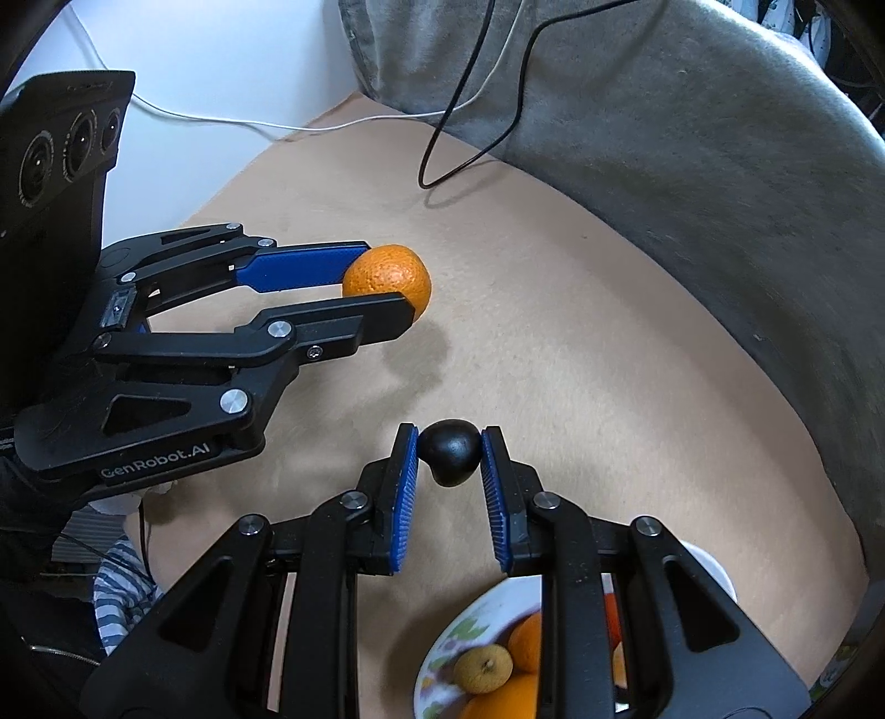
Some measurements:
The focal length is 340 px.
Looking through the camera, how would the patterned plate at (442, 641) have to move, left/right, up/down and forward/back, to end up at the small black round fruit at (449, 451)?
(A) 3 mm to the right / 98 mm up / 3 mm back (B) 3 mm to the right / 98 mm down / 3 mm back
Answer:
(A) 3 mm to the right / 98 mm up / 3 mm back
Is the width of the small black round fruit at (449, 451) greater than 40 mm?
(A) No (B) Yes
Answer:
(A) No
